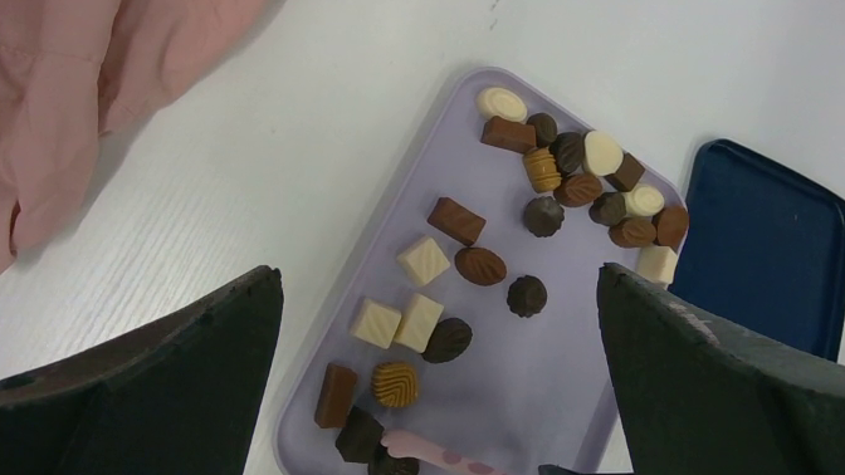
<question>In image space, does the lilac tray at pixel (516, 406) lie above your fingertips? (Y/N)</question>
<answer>N</answer>
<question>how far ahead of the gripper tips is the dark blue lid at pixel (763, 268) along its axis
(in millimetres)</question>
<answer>About 175 mm</answer>
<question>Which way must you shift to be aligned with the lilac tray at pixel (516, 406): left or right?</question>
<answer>Right</answer>
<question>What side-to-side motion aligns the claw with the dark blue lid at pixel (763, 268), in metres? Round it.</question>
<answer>Right 0.28 m</answer>
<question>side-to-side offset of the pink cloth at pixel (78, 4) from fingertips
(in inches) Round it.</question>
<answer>Left 7 in</answer>
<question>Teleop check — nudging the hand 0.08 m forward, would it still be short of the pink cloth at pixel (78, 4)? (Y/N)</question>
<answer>Y</answer>
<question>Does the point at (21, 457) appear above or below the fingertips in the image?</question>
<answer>Below</answer>
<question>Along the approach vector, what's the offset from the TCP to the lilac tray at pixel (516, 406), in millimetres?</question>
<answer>About 53 mm</answer>
